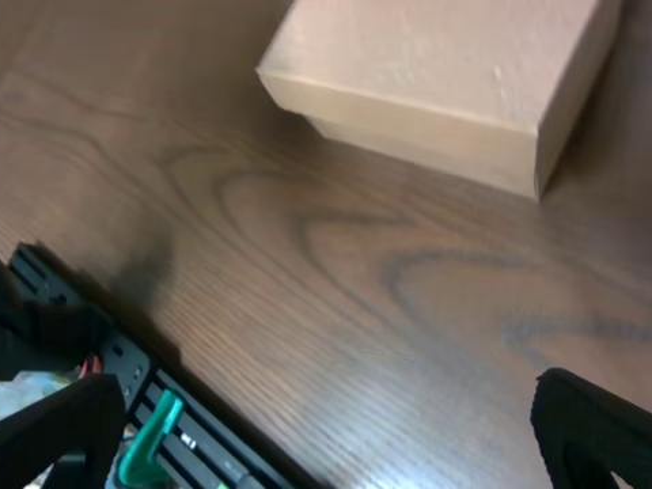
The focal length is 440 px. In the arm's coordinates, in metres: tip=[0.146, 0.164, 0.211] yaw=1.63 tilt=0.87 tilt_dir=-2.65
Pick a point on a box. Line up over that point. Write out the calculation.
Box: pixel (440, 82)
Where the gripper would land: (480, 401)
Gap right in the image ≈ 0.013 m (measured parallel to the ground, though from here the point appears left of the landing spot)
Gap up in the image ≈ 0.169 m
Image right, in the arm's axes = (cos(yaw), sin(yaw)) = (cos(1.63), sin(1.63)) = (-0.059, 0.998)
Image up, in the arm's axes = (-sin(yaw), cos(yaw)) = (-0.998, -0.059)
Move = gap right × image right + gap up × image up = 0.013 × (-0.059, 0.998) + 0.169 × (-0.998, -0.059) = (-0.169, 0.003) m
Goal = tip + move = (0.146, 0.164) + (-0.169, 0.003) = (-0.023, 0.167) m
Length of the move = √((-0.169)² + 0.003²) = 0.169 m
Already lined up (within 0.02 m)? 0.169 ≥ 0.02, so no
